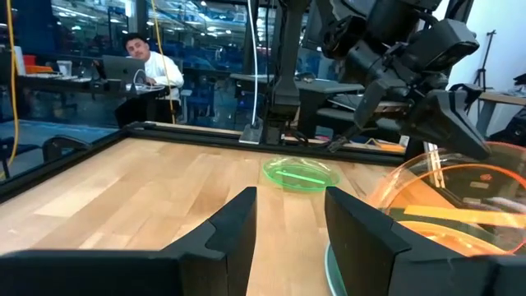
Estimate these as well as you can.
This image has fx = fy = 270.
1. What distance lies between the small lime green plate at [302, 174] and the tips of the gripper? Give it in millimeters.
About 449 mm.
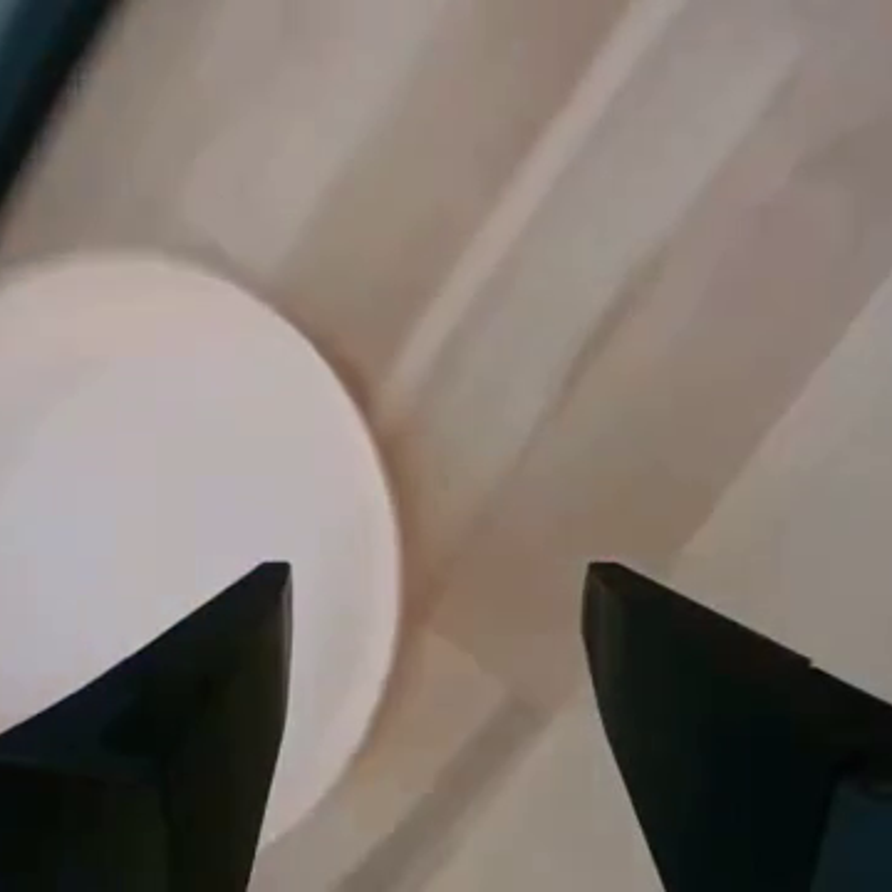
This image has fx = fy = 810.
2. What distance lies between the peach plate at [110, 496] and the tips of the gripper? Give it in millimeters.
About 182 mm.
